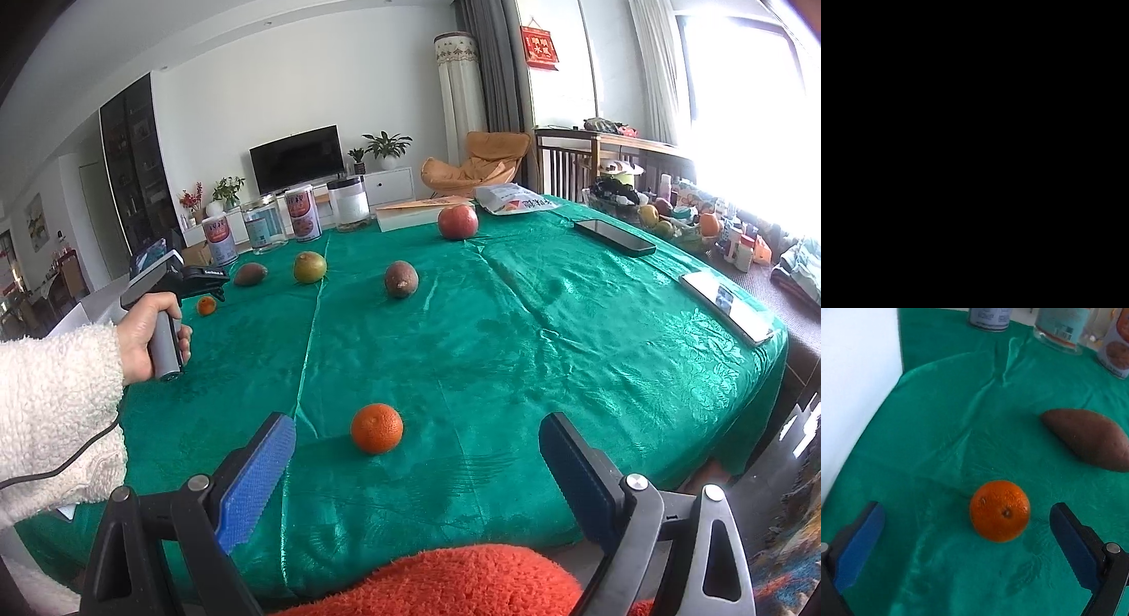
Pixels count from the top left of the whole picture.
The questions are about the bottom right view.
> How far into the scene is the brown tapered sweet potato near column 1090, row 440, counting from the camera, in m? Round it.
0.13 meters
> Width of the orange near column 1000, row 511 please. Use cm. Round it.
3 centimeters
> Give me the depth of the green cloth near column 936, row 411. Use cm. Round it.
16 centimeters
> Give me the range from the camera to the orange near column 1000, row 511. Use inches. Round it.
4 inches
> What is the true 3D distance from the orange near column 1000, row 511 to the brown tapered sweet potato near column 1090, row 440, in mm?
87 millimeters
